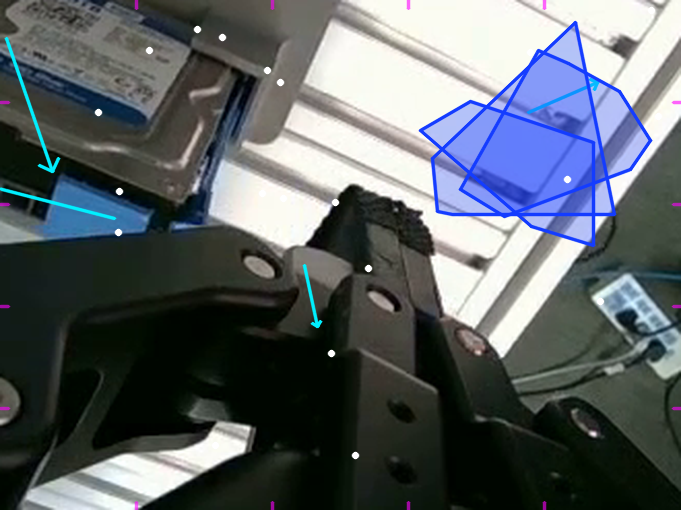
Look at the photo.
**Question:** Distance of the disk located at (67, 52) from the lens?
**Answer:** 0.27 m

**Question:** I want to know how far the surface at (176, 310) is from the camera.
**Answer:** 0.10 m

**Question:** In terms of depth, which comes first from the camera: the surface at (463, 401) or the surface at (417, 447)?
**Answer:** The surface at (417, 447)

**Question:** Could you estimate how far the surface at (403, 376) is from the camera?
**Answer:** 0.10 m

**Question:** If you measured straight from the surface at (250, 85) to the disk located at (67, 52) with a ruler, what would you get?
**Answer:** 0.08 m

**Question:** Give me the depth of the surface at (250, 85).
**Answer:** 0.32 m

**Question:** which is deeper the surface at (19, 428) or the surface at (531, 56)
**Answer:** The surface at (531, 56)

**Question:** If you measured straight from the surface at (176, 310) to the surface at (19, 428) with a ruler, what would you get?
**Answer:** 0.03 m

